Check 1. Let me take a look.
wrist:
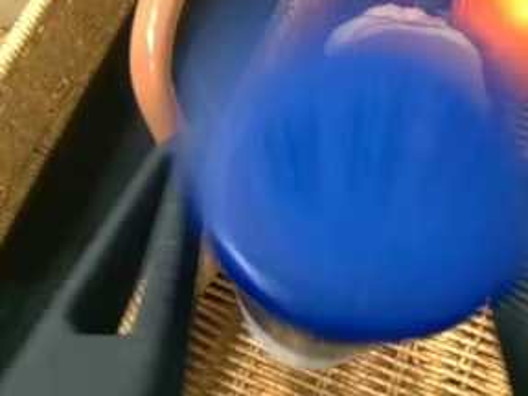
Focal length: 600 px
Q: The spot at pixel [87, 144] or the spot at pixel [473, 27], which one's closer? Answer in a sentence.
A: The nearer to the camera, of the spot at pixel [473, 27] and the spot at pixel [87, 144], is the spot at pixel [473, 27].
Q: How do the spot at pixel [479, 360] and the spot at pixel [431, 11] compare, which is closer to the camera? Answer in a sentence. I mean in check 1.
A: Checking the spot at pixel [479, 360] against the spot at pixel [431, 11], the one with less depth is the spot at pixel [479, 360].
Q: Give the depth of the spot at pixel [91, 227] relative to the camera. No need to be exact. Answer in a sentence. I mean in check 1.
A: The spot at pixel [91, 227] sits 289 mm from the camera.
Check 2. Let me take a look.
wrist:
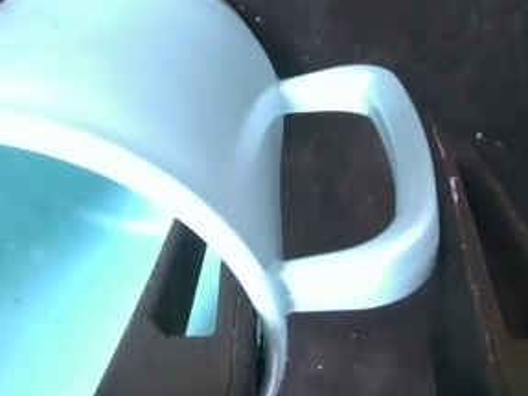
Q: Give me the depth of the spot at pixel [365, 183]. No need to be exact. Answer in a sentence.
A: The spot at pixel [365, 183] is at a depth of 182 mm.
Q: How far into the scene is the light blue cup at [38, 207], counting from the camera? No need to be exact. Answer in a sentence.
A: The camera sees the light blue cup at [38, 207] at a depth of 146 mm.
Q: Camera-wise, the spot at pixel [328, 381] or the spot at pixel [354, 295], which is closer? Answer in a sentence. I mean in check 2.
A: In the depth comparison of the spot at pixel [328, 381] and the spot at pixel [354, 295], the closer one is the spot at pixel [354, 295].
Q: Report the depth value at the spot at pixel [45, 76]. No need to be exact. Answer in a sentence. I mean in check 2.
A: Measured from the camera, the spot at pixel [45, 76] is 79 mm away.
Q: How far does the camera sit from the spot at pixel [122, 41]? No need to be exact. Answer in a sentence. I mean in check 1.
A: The z-distance from the camera to the spot at pixel [122, 41] is 320 mm.
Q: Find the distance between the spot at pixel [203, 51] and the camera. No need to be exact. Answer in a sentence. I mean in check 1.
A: The spot at pixel [203, 51] appears at a camera distance of 316 mm.
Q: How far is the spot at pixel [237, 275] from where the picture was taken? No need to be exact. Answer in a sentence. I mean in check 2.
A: Relative to the camera, the spot at pixel [237, 275] sits at a depth of 78 mm.
